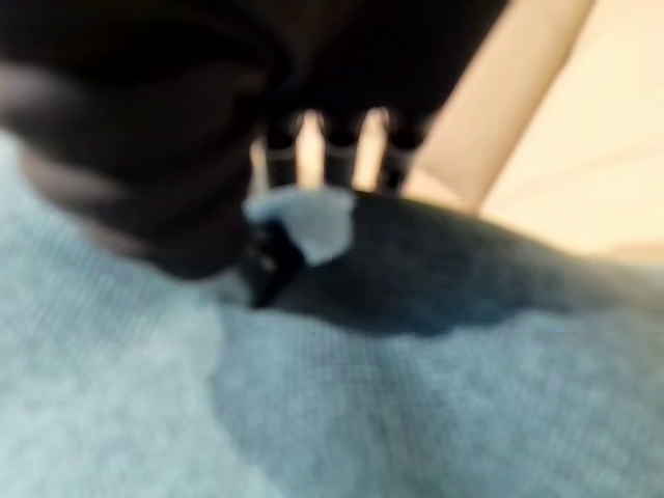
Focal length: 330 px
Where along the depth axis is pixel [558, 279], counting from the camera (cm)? around 9.9 centimetres
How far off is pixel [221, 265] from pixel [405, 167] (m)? around 0.067 metres
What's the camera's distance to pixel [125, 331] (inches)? around 3.5 inches
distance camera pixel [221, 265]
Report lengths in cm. around 7.8 centimetres
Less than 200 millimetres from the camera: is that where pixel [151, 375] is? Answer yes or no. yes
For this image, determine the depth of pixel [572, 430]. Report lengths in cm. around 8.1 centimetres
